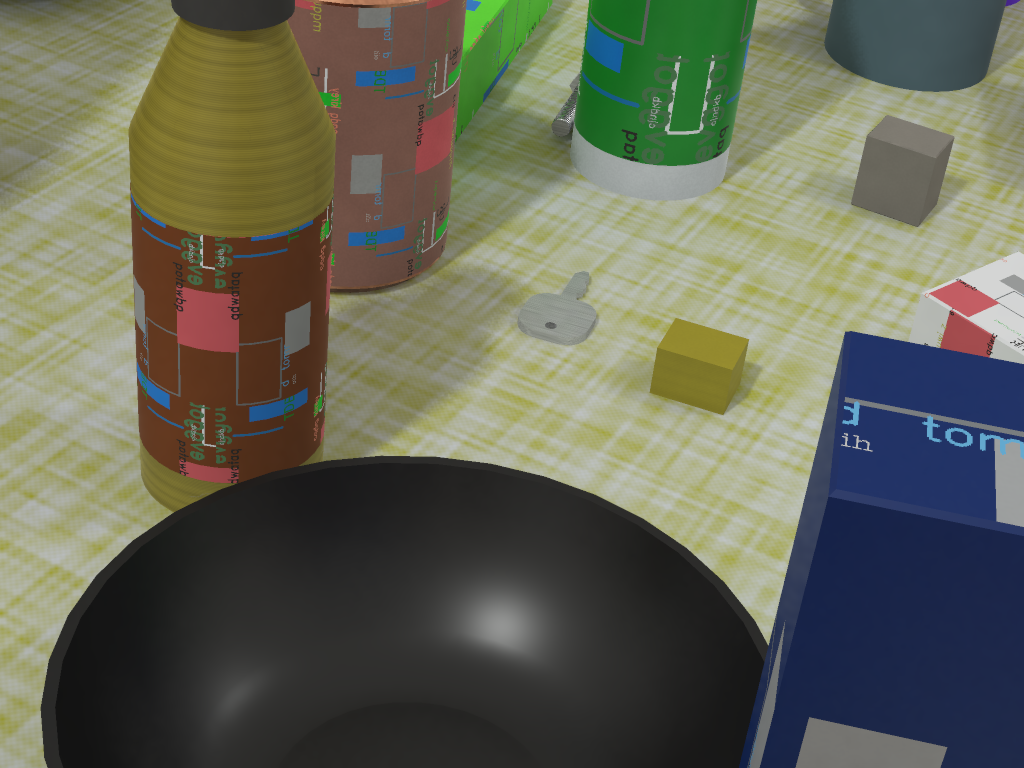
Camera-to-block located at <902, 170> range, in cm? -> It's about 66.4 centimeters away.
Which sits further from the lens, the key located at <559, 314> or point <187, 593>? -> The key located at <559, 314>.
What's the range from the camera to point <886, 32>, in cm? -> 76.3 centimeters from the camera.
Looking at this photo, what's the depth of point <638, 66>, in cm? -> 64.1 centimeters or so.
